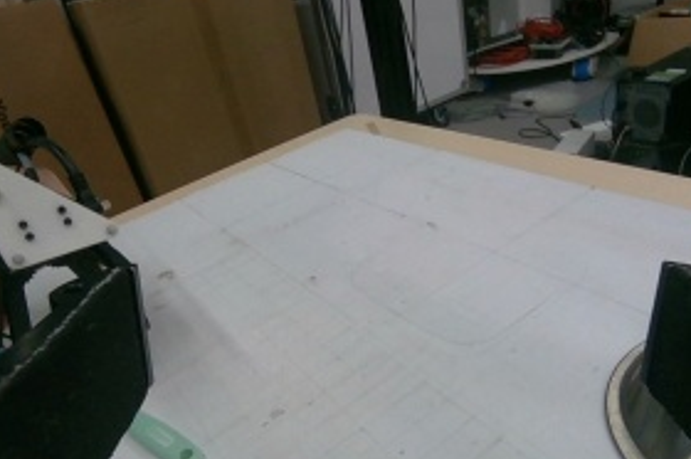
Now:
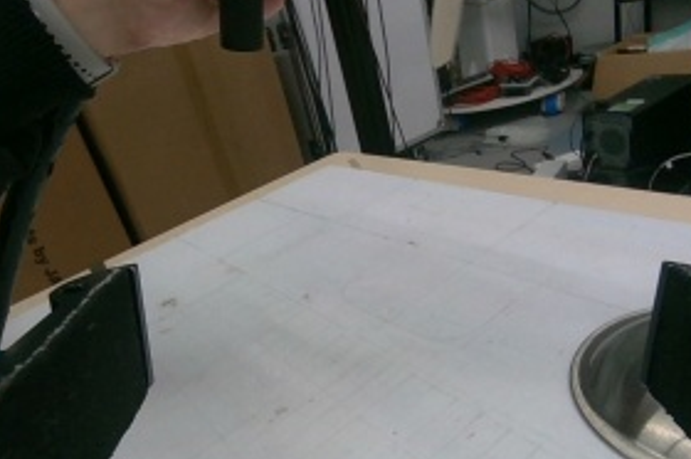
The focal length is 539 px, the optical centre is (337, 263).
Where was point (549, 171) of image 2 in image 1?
[576, 141]
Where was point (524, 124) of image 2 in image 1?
[552, 89]
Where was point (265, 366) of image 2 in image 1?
[263, 357]
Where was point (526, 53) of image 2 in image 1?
[561, 12]
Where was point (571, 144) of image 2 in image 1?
[601, 113]
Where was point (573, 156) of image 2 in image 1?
[602, 126]
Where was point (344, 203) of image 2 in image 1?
[359, 173]
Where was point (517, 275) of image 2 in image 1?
[546, 271]
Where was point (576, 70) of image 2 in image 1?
[612, 33]
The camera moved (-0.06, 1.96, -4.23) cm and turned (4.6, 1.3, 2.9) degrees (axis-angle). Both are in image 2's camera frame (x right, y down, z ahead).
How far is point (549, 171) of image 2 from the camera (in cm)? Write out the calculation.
In image 1: (576, 141)
Lens distortion: small
Corrected for the turn = (576, 141) rotated by (-4.6, -1.3, -2.9) degrees = (553, 175)
Shift in x = 553 - 549 = 4 px, too small to triangulate
Depth ≈ 200.5 cm
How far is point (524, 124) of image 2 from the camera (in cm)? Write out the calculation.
In image 1: (552, 89)
Lens distortion: small
Corrected for the turn = (552, 89) rotated by (-4.6, -1.3, -2.9) degrees = (526, 127)
Shift in y = 127 - 124 = 3 px, too small to triangulate
Depth ≈ 303.8 cm
